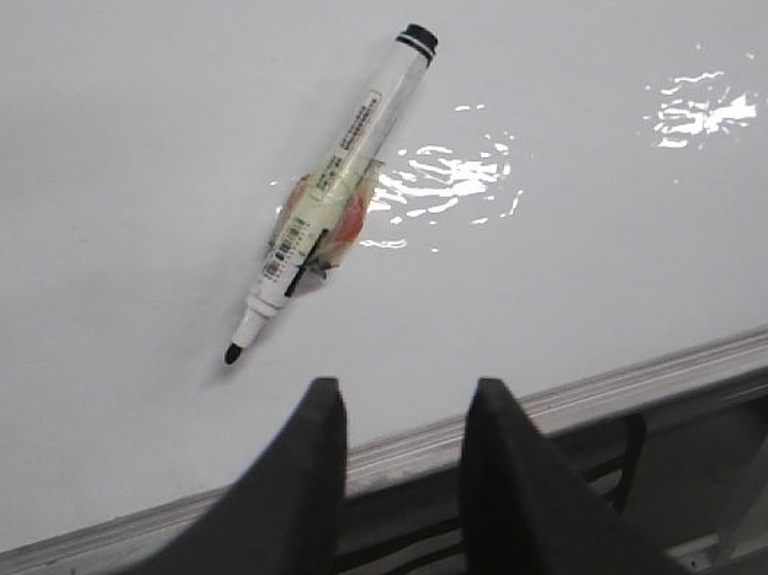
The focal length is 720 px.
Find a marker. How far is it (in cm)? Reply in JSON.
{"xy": [316, 211], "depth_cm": 25.2}
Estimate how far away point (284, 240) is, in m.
0.252
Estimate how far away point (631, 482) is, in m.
0.464
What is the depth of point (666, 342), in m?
0.317
